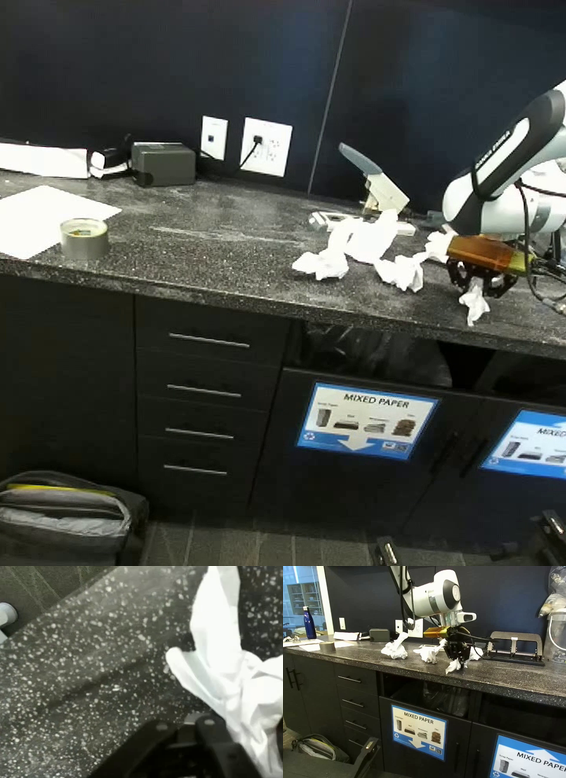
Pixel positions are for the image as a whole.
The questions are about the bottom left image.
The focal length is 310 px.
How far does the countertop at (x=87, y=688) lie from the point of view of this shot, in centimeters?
19 cm
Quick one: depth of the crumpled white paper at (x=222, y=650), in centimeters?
13 cm
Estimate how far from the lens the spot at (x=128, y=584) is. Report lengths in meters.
0.15 m
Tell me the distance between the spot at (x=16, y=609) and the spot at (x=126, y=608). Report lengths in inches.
46 in
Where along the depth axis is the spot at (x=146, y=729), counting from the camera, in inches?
5 in
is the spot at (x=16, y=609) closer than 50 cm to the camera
no
